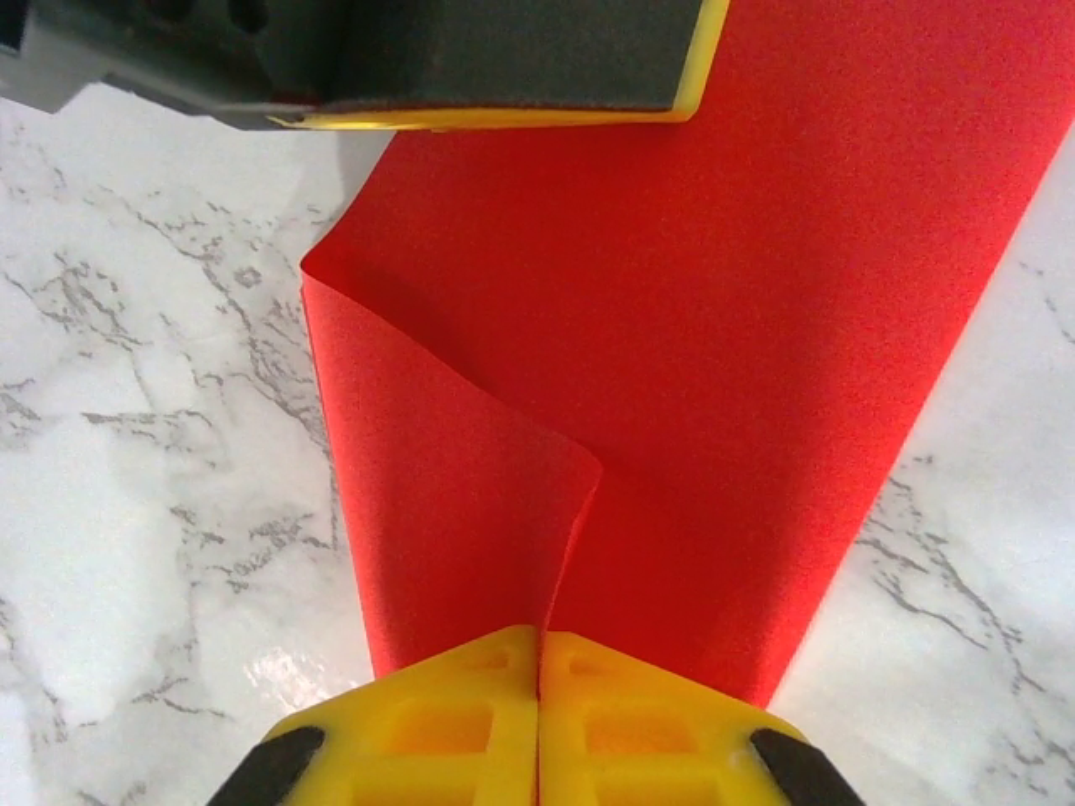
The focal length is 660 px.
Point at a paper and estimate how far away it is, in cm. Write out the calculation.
Location: (758, 304)
Endpoints: (313, 353), (949, 353)
Size in the image = 949 − 313 = 636 px
True size ≈ 9.8 cm
Depth = focal length × true size ÷ size in the image = 660 × 9.8 ÷ 636 = 10.2 cm
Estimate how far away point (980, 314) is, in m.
0.091
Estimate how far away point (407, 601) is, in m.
0.099
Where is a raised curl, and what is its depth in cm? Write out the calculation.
Location: (461, 487)
Endpoints: (336, 475), (557, 433)
Size in the image = √((557 − 336)² + (475 − 433)²) = 225 px
True size ≈ 3.7 cm
Depth = focal length × true size ÷ size in the image = 660 × 3.7 ÷ 225 = 10.9 cm
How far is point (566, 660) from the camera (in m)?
0.079
